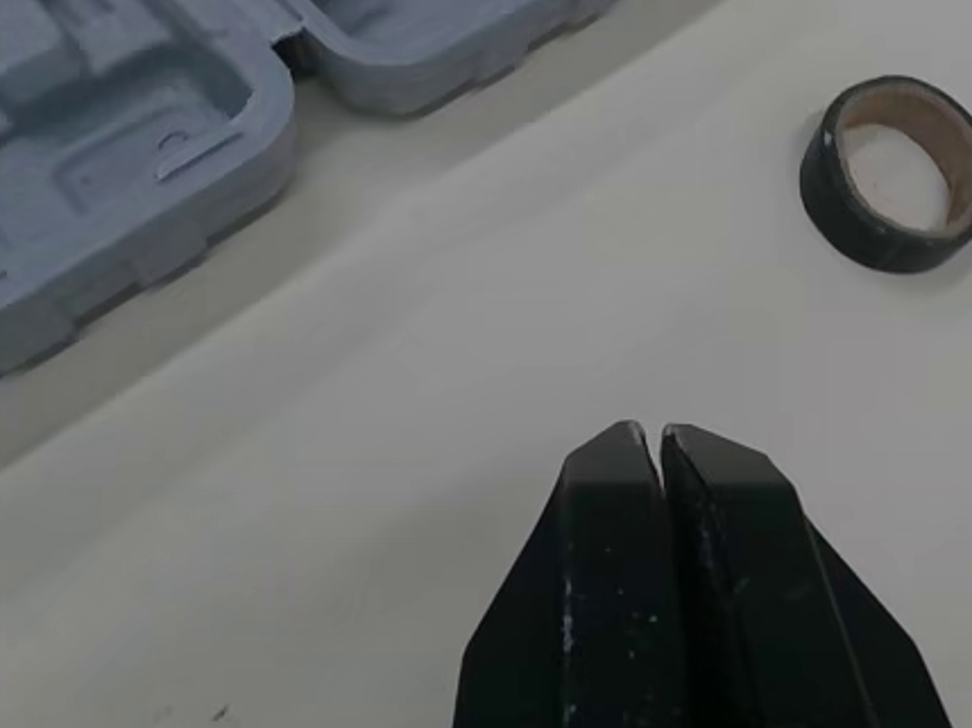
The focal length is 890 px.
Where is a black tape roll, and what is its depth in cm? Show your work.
Position in the image: (896, 103)
Endpoints: (830, 108), (964, 243)
Apparent size = sqrt((964 - 830)**2 + (243 - 108)**2) = 190 px
Actual size ~ 3.9 cm
Distance from the camera = focal length * actual size / apparent size = 890 * 3.9 / 190 = 18.3 cm
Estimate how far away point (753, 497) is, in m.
0.074
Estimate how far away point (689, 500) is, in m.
0.078
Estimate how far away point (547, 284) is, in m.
0.171
